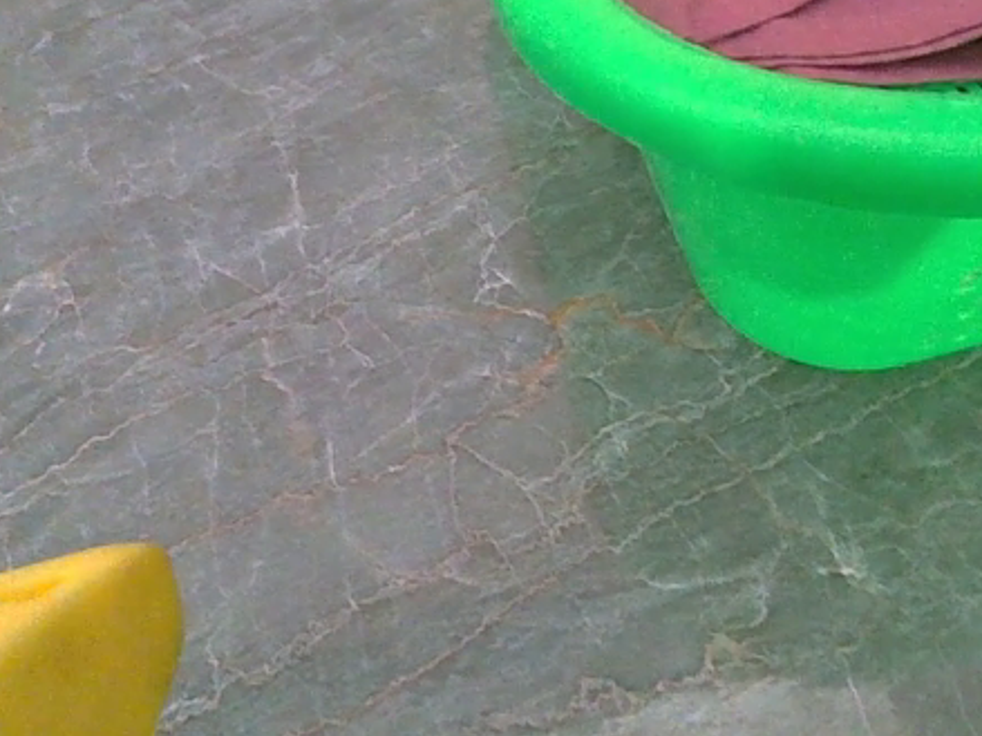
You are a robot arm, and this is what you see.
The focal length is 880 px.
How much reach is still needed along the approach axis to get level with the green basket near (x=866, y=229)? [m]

0.048

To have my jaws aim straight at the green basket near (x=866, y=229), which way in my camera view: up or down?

up

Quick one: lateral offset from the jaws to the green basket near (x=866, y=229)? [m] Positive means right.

0.037

